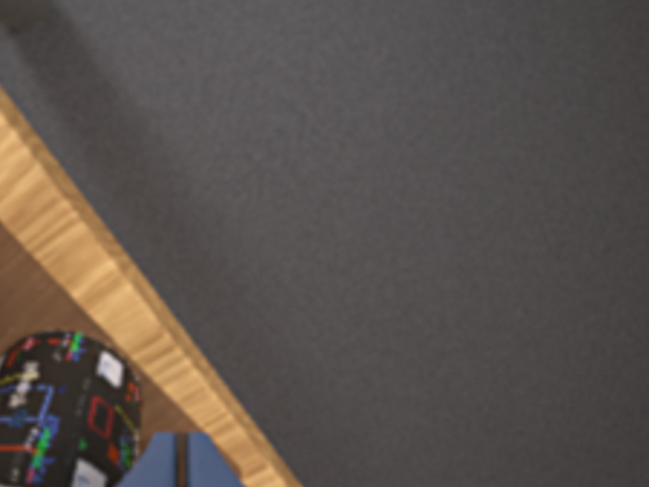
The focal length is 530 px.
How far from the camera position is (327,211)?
0.907 m

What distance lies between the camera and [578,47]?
951mm

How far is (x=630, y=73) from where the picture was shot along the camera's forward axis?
100.2 cm

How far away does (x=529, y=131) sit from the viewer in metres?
0.970

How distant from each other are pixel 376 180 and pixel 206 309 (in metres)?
0.375

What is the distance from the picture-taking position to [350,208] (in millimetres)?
917

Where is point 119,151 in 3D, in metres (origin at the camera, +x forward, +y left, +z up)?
(0.782, 0.316, 0.154)

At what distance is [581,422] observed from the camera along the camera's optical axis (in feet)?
4.177

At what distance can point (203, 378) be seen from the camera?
0.775 feet

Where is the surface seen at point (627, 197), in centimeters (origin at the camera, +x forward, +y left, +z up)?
(108.8, -70.3, 12.8)

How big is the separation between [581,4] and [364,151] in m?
0.577

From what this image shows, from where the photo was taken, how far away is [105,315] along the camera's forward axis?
0.212 meters

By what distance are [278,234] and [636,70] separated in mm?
878

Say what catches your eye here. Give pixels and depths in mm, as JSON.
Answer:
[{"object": "can", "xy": [33, 450], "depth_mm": 129}]

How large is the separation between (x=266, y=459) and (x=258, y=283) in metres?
0.657
